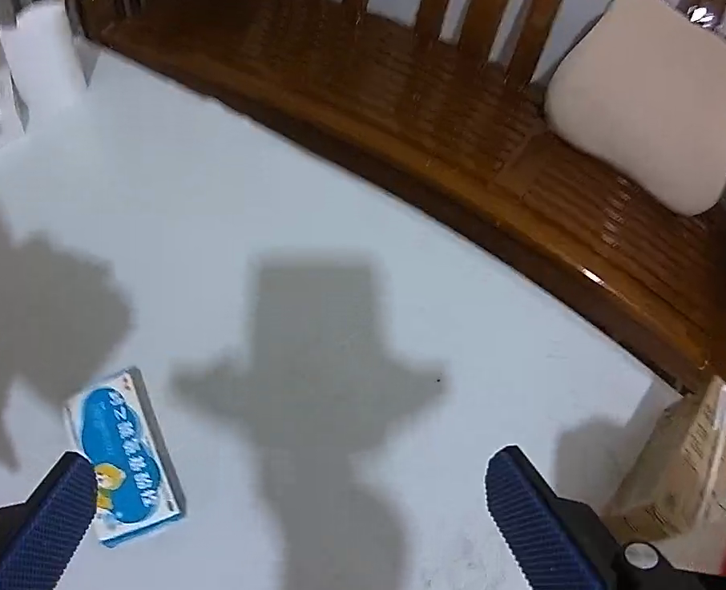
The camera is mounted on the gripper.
**Question:** Tell me the distance from the viewpoint to the paper roll at [42, 54].
**Answer:** About 42.6 cm

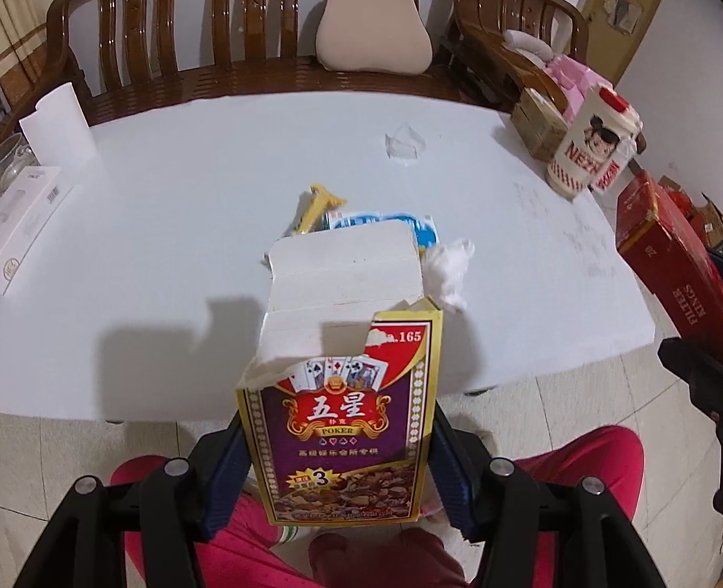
**Question:** Tell me the distance from the viewpoint to the white table at [154, 201].
**Answer:** About 31.3 cm

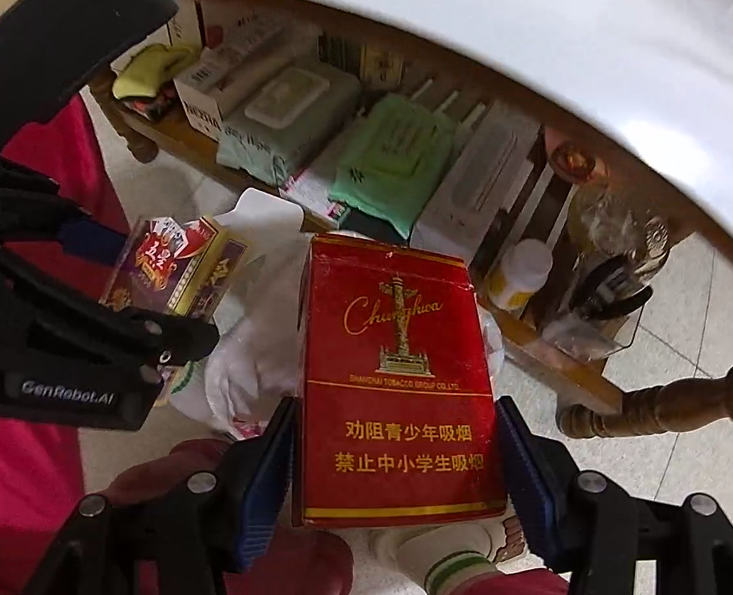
**Question:** Tell me the distance from the viewpoint to the red cigarette pack at [399, 383].
**Answer:** About 10.5 cm

